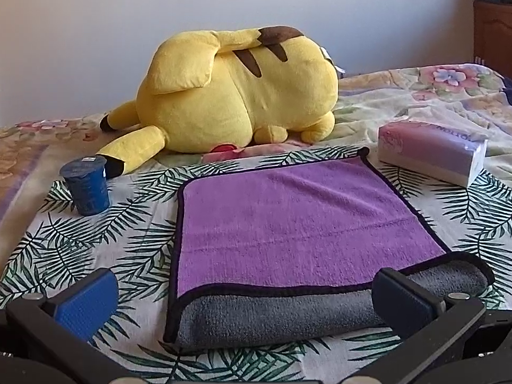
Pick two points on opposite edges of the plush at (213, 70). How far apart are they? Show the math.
Actual span ≈ 21.9 cm
Edge pixels: (207, 30), (225, 146)
Span in the image = √((225 - 207)² + (146 - 30)²) = 117 px
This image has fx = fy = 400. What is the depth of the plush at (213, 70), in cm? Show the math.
Depth = focal length · actual span / span in the image = 400 · 21.9 / 117 = 74.9 cm
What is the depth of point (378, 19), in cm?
165.2
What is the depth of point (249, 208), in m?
0.491
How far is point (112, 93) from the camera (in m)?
1.699
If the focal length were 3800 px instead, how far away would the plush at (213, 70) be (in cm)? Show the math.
Depth = focal length · actual span / span in the image = 3800 · 21.9 / 117 = 711.3 cm
